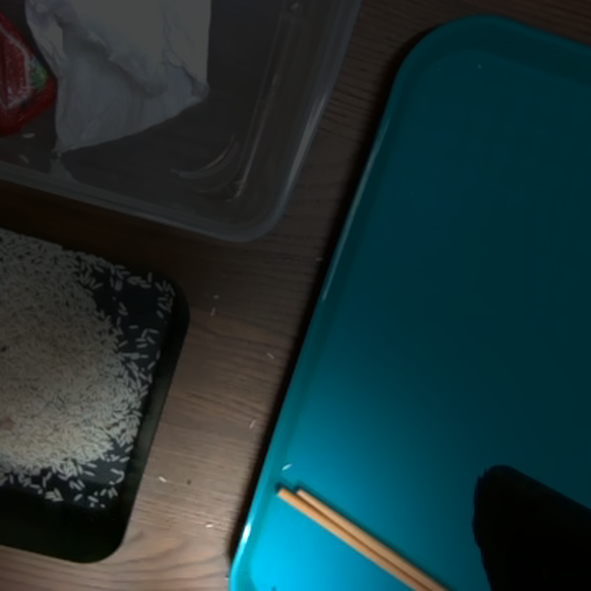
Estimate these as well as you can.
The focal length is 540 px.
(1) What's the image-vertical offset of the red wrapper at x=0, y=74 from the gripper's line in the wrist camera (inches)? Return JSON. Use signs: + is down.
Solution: {"down_in": -2.2}
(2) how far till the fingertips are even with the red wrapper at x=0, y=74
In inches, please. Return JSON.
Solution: {"answer_in": 8.8}
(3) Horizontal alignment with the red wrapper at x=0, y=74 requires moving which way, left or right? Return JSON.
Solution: {"answer": "left"}
